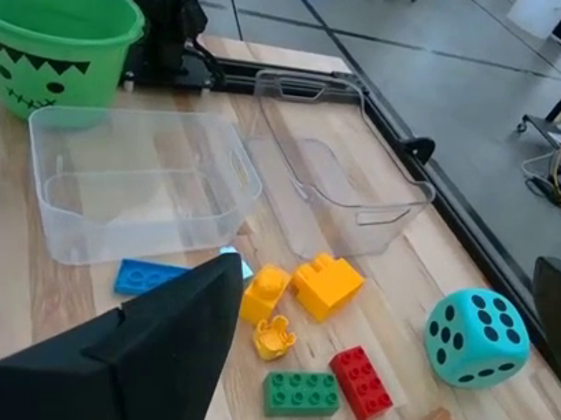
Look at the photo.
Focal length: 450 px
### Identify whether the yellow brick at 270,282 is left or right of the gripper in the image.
Left.

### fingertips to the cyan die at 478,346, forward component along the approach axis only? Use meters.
0.269 meters.

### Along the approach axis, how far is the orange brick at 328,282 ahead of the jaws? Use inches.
12.7 inches.

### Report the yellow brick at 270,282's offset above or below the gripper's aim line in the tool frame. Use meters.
0.170 meters down.

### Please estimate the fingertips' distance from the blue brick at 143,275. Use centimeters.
37.3 centimeters.

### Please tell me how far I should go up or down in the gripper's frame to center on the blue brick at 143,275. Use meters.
0.159 meters down.

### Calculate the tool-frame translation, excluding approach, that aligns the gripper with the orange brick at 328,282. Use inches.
1.3 inches left and 7.9 inches down.

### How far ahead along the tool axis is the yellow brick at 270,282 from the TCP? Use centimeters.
27.4 centimeters.

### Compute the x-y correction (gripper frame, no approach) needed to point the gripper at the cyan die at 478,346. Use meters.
0.119 meters right and 0.241 meters down.

